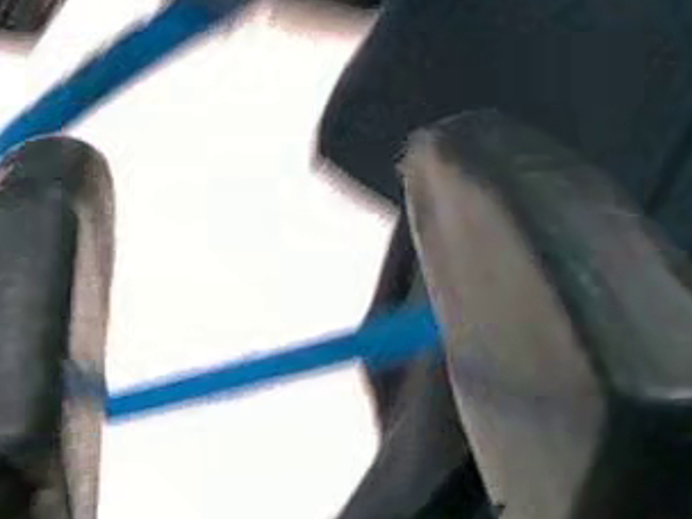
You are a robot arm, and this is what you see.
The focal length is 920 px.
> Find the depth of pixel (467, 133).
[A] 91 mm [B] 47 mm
A
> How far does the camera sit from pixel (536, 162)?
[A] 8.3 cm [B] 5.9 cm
A
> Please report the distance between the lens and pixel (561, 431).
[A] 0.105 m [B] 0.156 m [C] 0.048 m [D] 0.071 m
D
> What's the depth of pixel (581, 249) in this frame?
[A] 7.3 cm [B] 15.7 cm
A
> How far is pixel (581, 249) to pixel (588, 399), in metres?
0.012 m
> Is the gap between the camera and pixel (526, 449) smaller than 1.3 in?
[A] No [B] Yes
A
